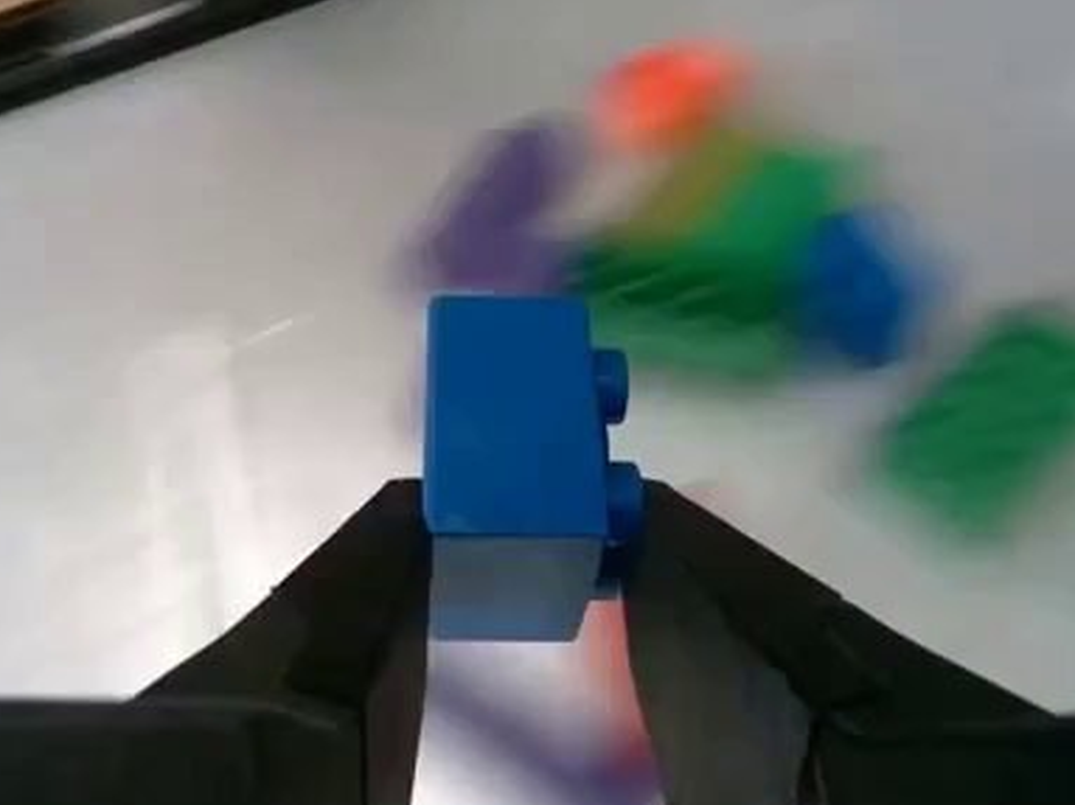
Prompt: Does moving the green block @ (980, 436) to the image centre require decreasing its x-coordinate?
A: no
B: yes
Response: B

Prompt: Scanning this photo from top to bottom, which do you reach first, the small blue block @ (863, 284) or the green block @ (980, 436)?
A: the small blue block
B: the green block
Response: A

